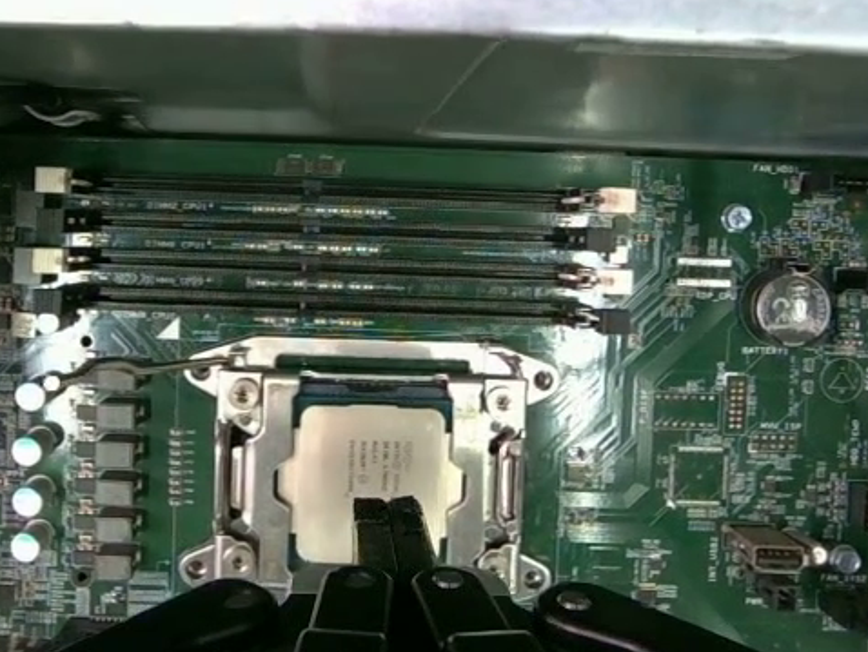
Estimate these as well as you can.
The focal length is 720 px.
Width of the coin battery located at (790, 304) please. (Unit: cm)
2.4 centimetres

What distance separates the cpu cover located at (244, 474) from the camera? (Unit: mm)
192 millimetres

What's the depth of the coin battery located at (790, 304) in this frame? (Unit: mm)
193 millimetres

